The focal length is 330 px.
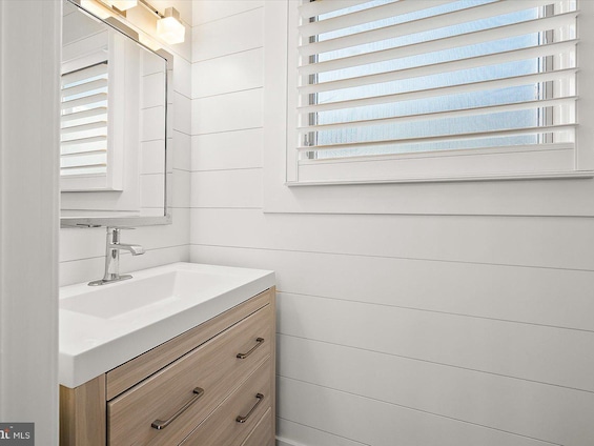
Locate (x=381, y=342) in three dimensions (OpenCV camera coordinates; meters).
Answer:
(0.29, 0.41, 1.14)

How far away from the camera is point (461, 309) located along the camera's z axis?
1.03 m

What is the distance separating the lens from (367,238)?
1.14 m

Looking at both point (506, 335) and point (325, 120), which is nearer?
point (506, 335)

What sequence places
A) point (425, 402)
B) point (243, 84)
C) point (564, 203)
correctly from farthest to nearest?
1. point (243, 84)
2. point (425, 402)
3. point (564, 203)

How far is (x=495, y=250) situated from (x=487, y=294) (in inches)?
5.3

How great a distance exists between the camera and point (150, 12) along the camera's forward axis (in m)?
1.23

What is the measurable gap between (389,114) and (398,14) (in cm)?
30

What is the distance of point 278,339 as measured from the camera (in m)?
1.30

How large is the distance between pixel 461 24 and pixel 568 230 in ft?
2.31

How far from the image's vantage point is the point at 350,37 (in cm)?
112

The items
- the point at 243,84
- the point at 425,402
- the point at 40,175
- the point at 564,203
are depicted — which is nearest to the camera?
the point at 40,175

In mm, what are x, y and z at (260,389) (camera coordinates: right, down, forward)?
(-121, 547, 1094)

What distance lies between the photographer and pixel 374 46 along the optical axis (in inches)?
45.7

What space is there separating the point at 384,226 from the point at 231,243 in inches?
24.4

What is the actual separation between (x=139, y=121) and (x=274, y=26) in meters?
0.61

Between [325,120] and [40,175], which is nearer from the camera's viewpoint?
[40,175]

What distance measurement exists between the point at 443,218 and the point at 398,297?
0.97 feet

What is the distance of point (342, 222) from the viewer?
1.17 meters

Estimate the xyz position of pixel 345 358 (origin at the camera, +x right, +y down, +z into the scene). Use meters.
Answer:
(0.17, 0.48, 1.18)

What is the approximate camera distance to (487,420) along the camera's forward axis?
1011mm

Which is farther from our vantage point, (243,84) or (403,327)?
(243,84)

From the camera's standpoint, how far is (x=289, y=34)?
1228mm
